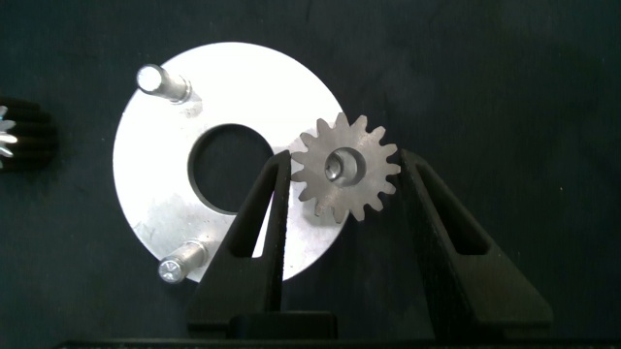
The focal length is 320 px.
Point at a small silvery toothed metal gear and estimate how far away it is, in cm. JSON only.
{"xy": [345, 171], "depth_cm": 13.1}
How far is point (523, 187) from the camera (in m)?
0.173
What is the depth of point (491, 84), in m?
0.170
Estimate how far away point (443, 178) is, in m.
0.176
